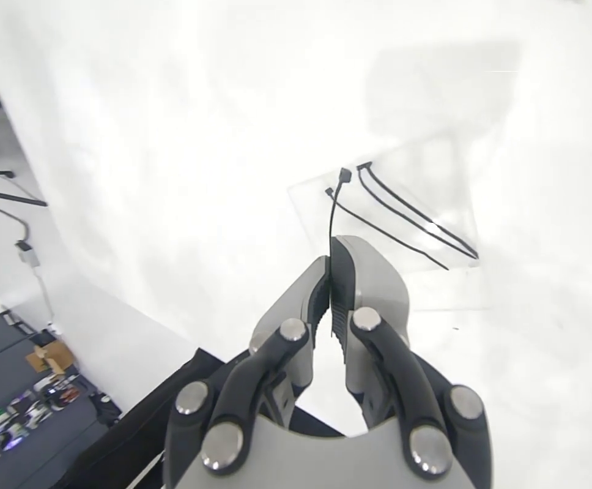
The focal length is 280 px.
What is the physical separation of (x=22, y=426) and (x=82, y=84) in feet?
16.02

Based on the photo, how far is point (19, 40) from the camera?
31.4 centimetres

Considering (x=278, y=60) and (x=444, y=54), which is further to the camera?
(x=278, y=60)

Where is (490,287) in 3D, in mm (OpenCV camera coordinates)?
(127, 28, 161)

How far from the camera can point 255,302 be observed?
30.0cm

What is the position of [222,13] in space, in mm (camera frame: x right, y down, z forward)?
(-45, -146, 185)

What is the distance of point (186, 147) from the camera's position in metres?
0.26

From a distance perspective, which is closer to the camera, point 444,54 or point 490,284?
point 444,54

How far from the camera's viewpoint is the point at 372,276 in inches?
4.02

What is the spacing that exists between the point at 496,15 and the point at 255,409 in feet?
0.59

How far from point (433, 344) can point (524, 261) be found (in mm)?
94

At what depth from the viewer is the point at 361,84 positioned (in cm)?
15.6

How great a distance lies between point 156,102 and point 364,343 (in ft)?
0.86

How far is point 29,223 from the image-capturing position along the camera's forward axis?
258.6cm

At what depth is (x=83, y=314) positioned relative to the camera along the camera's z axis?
2967 millimetres

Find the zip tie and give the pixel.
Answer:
(333, 215)

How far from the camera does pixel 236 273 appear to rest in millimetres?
295

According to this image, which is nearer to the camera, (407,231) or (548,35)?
(548,35)

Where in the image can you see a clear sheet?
(447,176)
